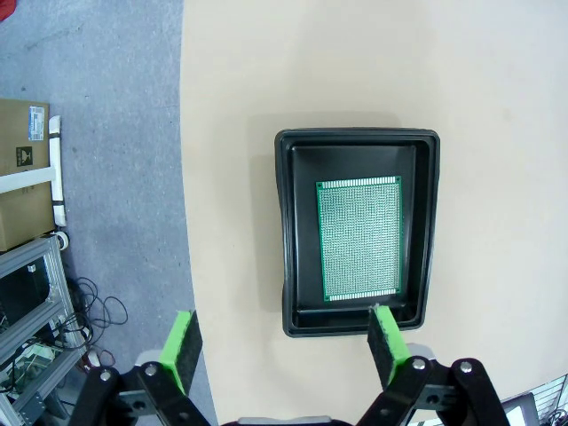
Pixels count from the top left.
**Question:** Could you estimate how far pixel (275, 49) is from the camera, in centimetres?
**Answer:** 26.0

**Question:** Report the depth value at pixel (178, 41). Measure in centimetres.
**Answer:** 102.9

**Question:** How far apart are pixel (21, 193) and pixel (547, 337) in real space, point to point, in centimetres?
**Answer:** 159.9

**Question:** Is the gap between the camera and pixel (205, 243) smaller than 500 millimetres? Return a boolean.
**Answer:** True

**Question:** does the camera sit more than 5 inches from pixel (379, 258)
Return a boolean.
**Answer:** True

